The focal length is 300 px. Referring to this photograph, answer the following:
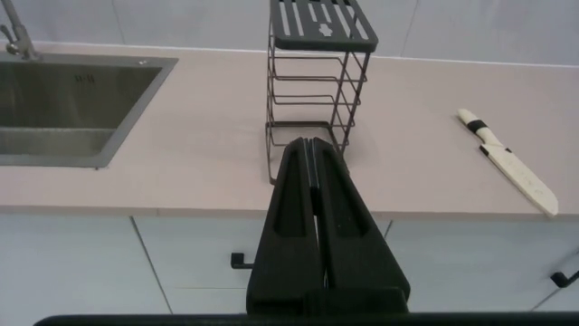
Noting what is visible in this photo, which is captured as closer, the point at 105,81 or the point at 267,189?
the point at 267,189

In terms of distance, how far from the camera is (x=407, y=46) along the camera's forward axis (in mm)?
825

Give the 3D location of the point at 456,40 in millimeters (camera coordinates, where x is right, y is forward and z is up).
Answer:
(475, 827, 362)

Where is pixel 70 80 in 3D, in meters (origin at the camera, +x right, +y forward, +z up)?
(-0.499, 0.668, 0.201)

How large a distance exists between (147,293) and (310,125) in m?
0.40

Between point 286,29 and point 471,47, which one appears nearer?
point 286,29

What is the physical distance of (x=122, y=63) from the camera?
67.1 cm

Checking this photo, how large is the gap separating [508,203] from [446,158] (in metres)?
0.11

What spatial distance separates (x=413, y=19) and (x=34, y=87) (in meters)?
0.95

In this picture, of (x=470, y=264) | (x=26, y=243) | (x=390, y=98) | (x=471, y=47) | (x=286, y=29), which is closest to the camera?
(x=286, y=29)

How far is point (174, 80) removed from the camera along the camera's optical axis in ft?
2.07

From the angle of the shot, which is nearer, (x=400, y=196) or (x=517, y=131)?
(x=400, y=196)

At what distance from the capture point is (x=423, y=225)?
410 millimetres

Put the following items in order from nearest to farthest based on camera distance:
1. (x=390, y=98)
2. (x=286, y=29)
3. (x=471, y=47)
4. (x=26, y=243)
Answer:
1. (x=286, y=29)
2. (x=26, y=243)
3. (x=390, y=98)
4. (x=471, y=47)

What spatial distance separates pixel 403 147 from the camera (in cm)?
50.5

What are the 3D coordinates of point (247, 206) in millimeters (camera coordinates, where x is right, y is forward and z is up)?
(-52, 377, -48)

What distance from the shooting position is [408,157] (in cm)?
48.3

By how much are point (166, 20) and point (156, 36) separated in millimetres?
51

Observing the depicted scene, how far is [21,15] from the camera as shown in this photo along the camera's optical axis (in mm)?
706

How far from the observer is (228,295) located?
516 mm

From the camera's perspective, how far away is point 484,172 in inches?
18.39

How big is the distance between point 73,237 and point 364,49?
1.395 ft

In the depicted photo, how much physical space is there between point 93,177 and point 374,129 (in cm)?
45.2
